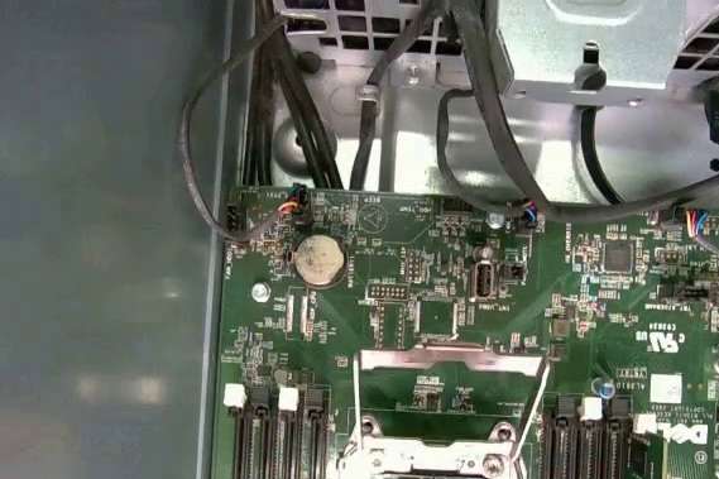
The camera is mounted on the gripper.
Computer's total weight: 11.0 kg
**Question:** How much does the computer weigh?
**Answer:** 11.0 kg

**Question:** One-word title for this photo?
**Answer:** Motherboard

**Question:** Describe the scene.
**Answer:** The inside of a computer is seen from above, with a green circuit board filling the lower right. Dark cables run across a shiny metal case wall at the top, and a round coin cell sits near the board's upper left. A plain grey-green surface fills the left side.

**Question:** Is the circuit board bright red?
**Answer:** No, the circuit board is green.

**Question:** The round silver battery near (317,258): how wide?
**Answer:** 2.2 cm

